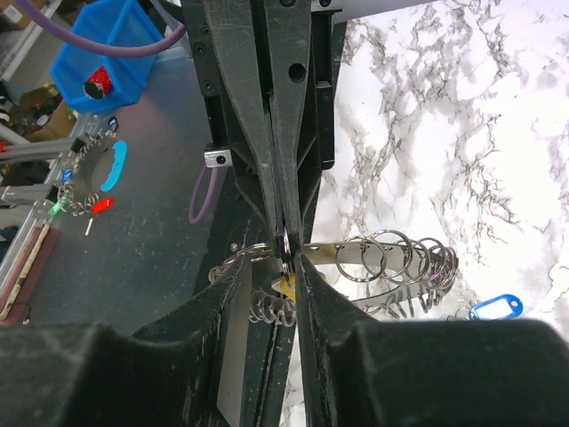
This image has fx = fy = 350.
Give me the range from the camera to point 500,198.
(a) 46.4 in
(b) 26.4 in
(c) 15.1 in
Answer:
c
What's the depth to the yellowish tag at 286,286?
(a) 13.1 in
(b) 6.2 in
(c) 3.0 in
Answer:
b
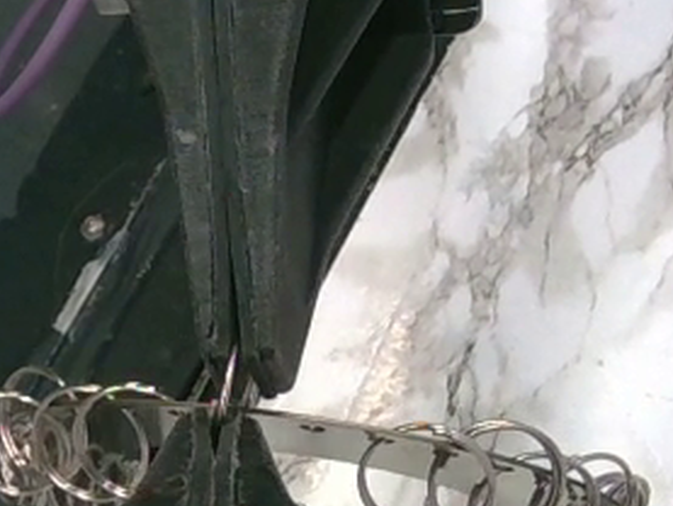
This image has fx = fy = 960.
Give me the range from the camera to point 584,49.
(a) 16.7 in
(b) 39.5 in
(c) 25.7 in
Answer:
a
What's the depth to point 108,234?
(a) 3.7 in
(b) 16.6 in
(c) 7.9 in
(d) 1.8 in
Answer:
b
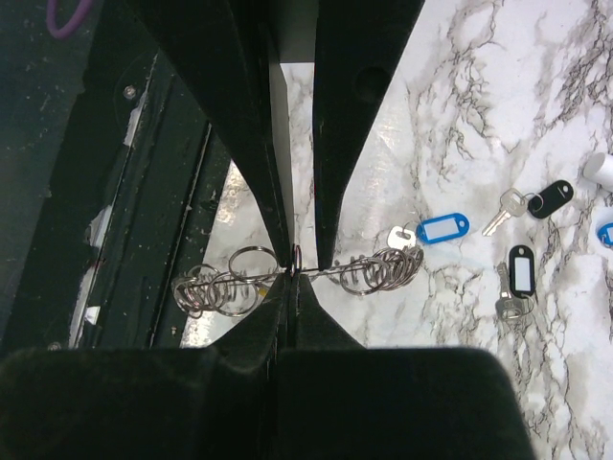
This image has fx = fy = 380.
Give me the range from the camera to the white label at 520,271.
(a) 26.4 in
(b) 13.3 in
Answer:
b
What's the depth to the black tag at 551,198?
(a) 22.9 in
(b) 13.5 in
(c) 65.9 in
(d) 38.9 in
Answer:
b
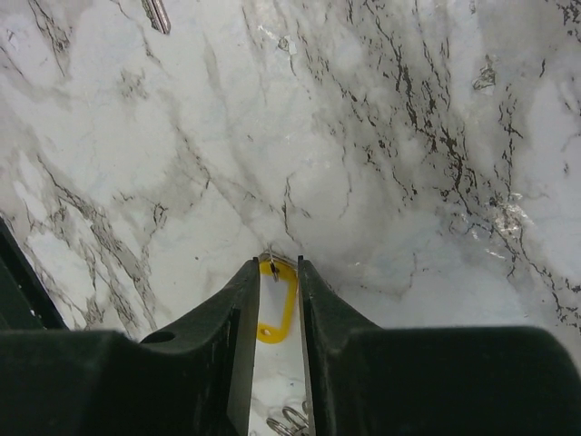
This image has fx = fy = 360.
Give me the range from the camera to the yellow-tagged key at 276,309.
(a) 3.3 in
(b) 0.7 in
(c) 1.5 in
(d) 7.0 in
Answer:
d
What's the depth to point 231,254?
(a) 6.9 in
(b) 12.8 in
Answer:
a
